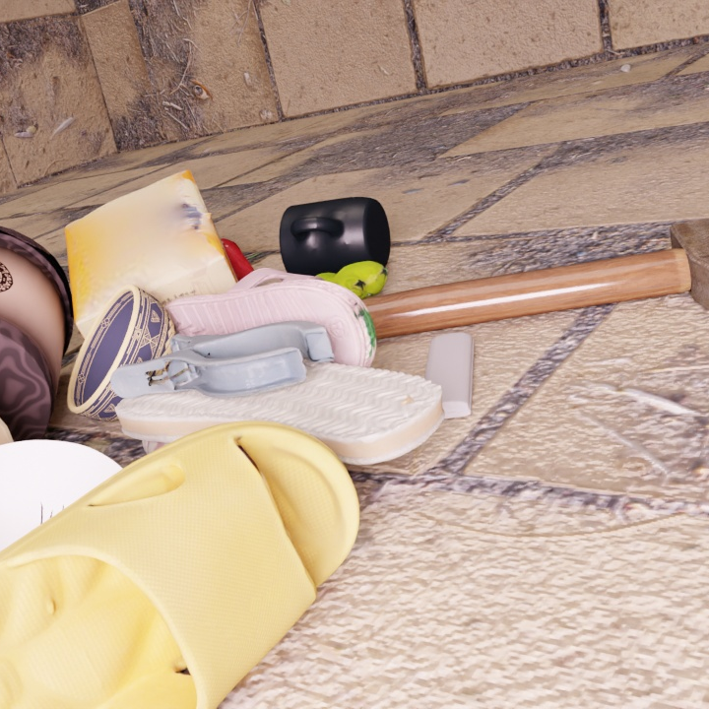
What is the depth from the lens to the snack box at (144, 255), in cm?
85.9
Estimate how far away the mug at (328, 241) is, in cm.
93.5
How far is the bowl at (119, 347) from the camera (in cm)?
73.4
